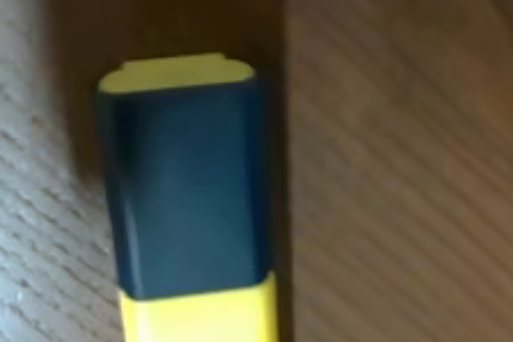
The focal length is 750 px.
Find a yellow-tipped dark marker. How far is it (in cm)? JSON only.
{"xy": [184, 104], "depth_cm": 10.1}
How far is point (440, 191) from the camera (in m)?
0.132
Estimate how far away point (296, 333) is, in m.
0.140
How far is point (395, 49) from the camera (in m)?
0.120
